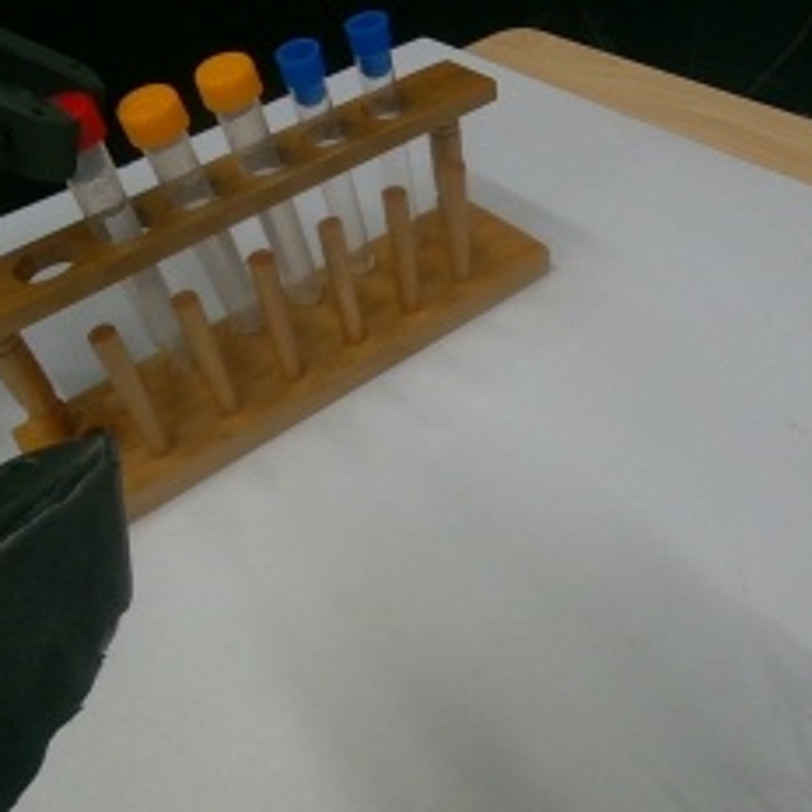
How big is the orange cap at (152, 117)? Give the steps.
Physical size ~ 2.2 cm
Edge pixels: (138, 88), (167, 145)
Size in the image = sqrt((167 - 138)**2 + (145 - 88)**2) = 64 px
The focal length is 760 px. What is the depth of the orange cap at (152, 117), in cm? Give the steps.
Depth = focal length * physical size / size in the image = 760 * 2.2 / 64 = 26.1 cm
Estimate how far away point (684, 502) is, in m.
0.27
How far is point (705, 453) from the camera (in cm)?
28.3
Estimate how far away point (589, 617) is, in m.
0.24
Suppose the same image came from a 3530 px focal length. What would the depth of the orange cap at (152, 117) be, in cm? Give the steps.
Depth = focal length * physical size / size in the image = 3530 * 2.2 / 64 = 121.3 cm
